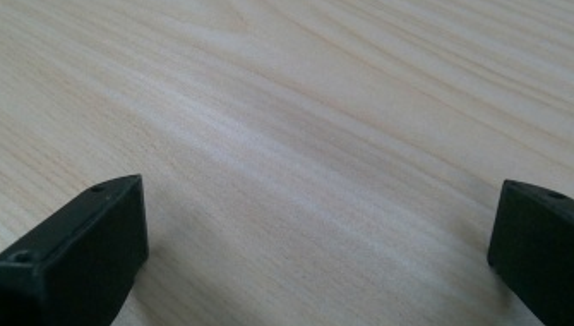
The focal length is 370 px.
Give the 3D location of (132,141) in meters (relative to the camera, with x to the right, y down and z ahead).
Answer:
(-0.047, -0.007, 0.113)

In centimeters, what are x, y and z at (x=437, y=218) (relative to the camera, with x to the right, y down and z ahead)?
(4.2, 1.5, 10.4)

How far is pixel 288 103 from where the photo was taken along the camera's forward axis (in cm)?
12.1

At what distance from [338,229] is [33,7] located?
0.141 metres

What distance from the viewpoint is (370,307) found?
92 millimetres

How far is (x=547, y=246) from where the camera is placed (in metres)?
0.069

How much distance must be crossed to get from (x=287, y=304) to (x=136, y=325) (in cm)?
3.7

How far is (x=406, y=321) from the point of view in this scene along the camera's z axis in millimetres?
91

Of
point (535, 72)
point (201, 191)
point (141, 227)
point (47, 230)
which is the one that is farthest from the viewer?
point (535, 72)

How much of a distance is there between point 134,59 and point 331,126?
0.072m

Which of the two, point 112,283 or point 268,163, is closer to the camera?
point 112,283

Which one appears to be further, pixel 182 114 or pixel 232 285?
pixel 182 114

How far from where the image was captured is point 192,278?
9.5 centimetres

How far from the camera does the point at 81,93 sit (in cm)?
12.1

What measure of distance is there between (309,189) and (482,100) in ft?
0.217

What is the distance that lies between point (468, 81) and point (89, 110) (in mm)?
125

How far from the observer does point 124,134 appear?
0.374ft

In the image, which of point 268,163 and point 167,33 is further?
point 167,33

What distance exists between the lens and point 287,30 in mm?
136

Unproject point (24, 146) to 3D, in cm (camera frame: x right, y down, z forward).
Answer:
(-8.0, -0.5, 11.1)

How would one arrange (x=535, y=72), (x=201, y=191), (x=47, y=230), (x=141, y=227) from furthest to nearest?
1. (x=535, y=72)
2. (x=201, y=191)
3. (x=141, y=227)
4. (x=47, y=230)

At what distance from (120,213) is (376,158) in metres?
0.072

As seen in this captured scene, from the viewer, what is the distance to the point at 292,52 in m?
0.131
